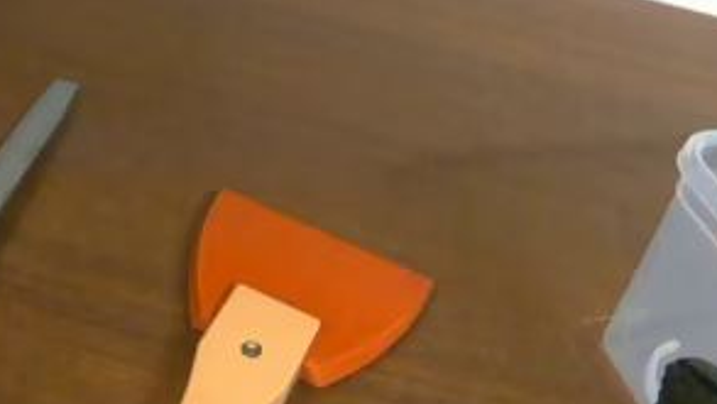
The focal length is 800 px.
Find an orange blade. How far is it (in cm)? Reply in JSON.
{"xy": [267, 253], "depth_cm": 32.0}
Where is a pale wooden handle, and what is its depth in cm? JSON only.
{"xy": [245, 375], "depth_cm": 26.6}
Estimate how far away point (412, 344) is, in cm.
30.7
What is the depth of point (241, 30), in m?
0.471
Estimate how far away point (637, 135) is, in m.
0.448
